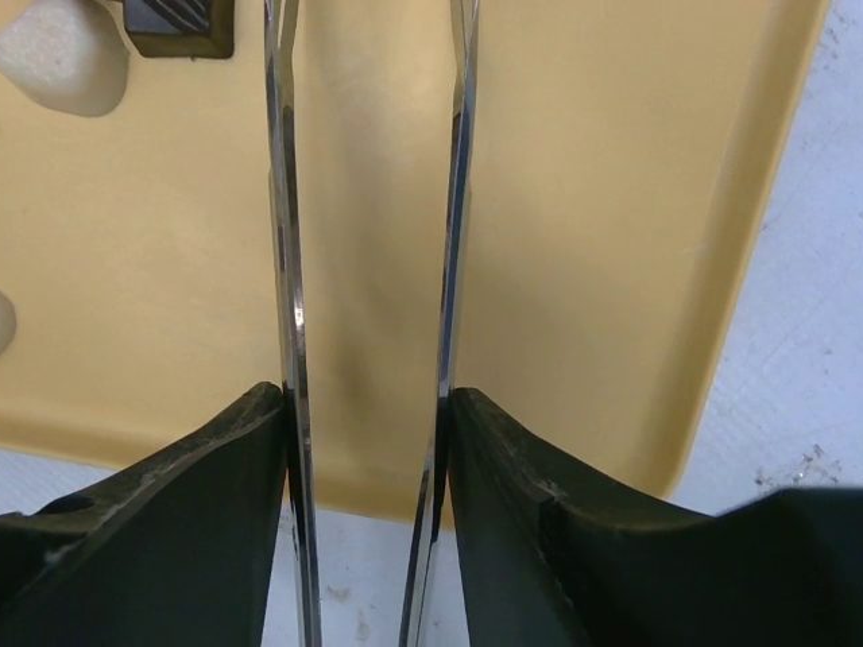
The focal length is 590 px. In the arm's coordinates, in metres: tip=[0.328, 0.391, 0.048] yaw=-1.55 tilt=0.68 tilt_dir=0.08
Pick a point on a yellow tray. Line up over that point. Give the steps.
Yellow tray: pixel (97, 214)
Where the gripper would land: (372, 363)
Error right in the picture ≈ -0.082 m
Error up in the picture ≈ 0.045 m
Picture right, in the arm's axes = (cos(yaw), sin(yaw)) = (cos(-1.55), sin(-1.55)) = (0.021, -1.000)
Picture up, in the arm's axes = (-sin(yaw), cos(yaw)) = (1.000, 0.021)
Move = error right × picture right + error up × picture up = -0.082 × (0.021, -1.000) + 0.045 × (1.000, 0.021) = (0.043, 0.083) m
Target = tip + move = (0.328, 0.391) + (0.043, 0.083) = (0.371, 0.474) m
Length of the move = √(0.043² + 0.083²) = 0.093 m
Lined up before the move (within 0.02 m)? 0.093 ≥ 0.02, so no
